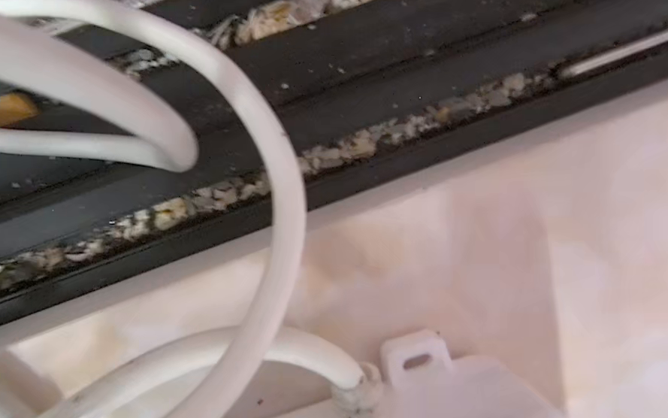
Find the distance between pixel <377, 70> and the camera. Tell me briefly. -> Pixel <377, 70> is at a depth of 0.138 metres.
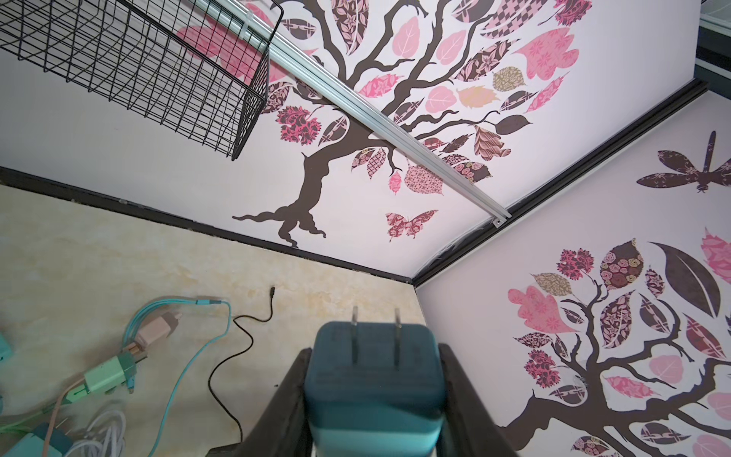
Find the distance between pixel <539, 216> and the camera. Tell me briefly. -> Pixel <539, 216> is at a depth of 0.818 metres.
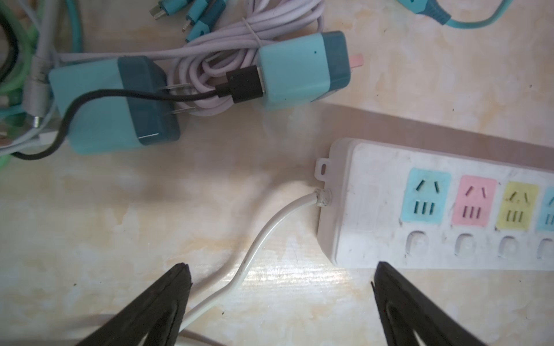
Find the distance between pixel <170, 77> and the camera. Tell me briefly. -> Pixel <170, 77> is at a depth of 0.113 metres.
